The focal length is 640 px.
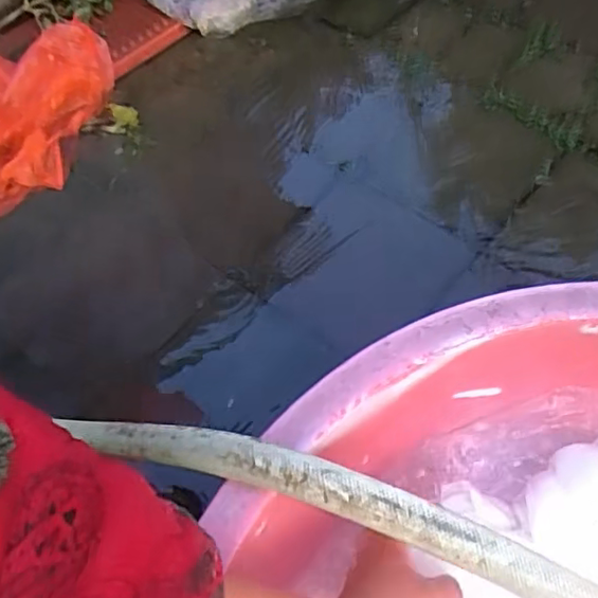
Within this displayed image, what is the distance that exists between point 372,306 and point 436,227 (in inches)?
5.32

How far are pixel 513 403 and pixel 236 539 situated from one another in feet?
0.84

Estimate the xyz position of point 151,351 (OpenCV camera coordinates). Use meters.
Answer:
(-0.155, 0.056, 0.715)

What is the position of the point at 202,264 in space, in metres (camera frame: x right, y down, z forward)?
(-0.111, -0.043, 0.783)

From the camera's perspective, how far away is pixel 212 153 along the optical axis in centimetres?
88.4

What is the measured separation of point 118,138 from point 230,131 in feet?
0.50

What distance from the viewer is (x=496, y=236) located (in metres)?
0.73

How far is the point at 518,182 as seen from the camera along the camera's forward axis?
2.483 ft

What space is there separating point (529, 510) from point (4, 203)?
0.72 m

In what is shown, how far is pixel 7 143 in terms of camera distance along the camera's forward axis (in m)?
0.87

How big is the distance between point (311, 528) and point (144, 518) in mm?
213

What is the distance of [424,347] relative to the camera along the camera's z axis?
0.48 metres

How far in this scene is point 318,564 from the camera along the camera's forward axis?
49.0 centimetres

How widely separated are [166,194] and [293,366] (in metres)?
0.33

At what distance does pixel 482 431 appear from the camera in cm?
54.4

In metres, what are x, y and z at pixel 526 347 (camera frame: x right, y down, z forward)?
(0.180, 0.038, 0.492)

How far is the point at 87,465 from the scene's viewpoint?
0.30m

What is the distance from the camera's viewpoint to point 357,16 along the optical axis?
976 mm
